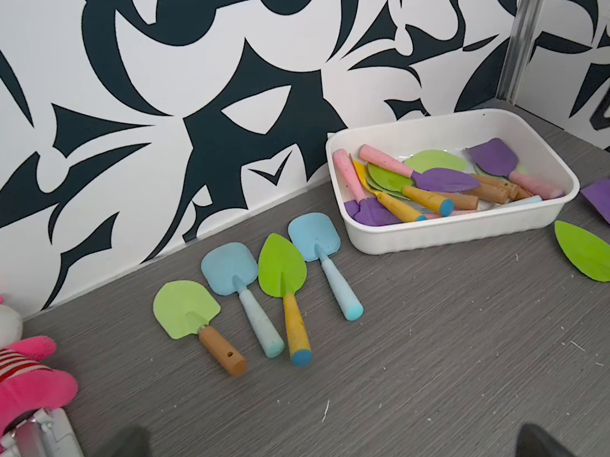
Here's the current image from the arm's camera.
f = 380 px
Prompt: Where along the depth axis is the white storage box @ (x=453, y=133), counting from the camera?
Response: 69.6 cm from the camera.

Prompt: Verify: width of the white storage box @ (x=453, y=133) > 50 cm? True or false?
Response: false

